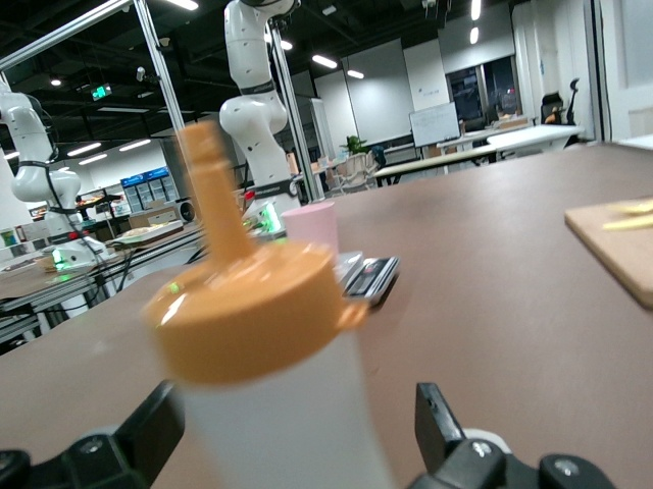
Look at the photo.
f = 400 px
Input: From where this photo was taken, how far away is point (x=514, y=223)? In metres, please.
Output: About 0.677 metres from the camera.
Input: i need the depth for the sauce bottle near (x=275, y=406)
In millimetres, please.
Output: Depth: 128 millimetres.
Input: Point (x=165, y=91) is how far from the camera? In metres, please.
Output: 2.045 metres or so.
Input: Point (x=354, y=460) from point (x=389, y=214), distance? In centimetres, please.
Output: Just about 89.9 centimetres.
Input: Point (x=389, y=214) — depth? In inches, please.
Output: Roughly 40.8 inches.
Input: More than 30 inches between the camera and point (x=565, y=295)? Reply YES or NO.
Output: NO
